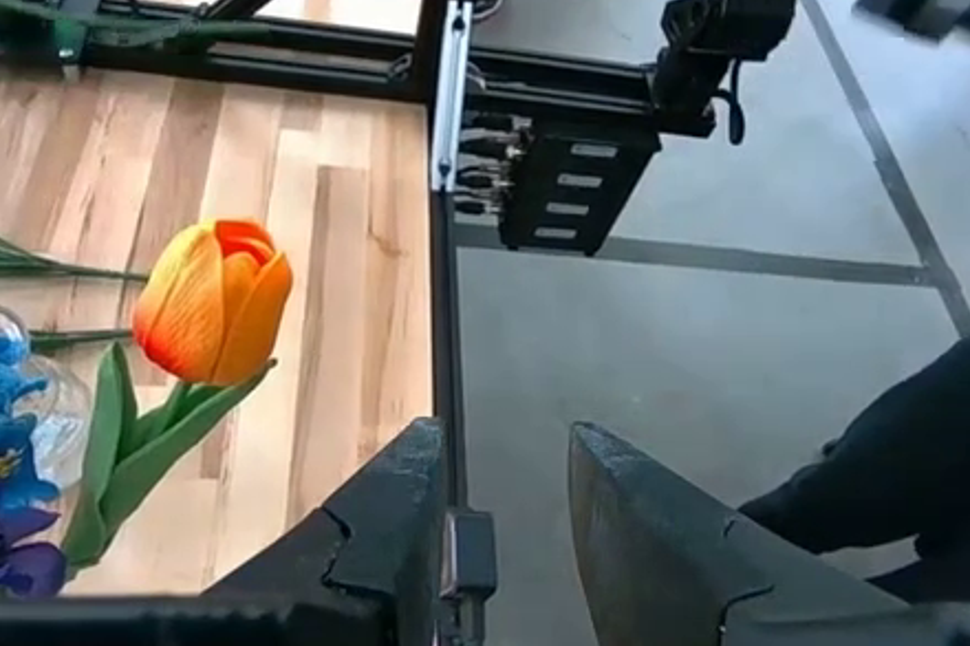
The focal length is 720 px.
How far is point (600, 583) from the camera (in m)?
0.089
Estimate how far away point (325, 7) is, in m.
0.706
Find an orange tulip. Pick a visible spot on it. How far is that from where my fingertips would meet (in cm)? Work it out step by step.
Where the fingertips would meet: at (516, 459), depth ≈ 11.0 cm
Orange tulip: at (212, 300), depth ≈ 16.4 cm
Ahead = object depth - fingertip depth = 16.4 - 11.0 = 5.4 cm
Right of the fingertips ≈ -6.4 cm
Down from the fingertips ≈ -2.7 cm
Total distance = sqrt(ahead^2 + right^2 + down^2) = sqrt(5.4^2 + (-6.4)^2 + (-2.7)^2) = 8.8 cm
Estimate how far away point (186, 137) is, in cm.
59.6
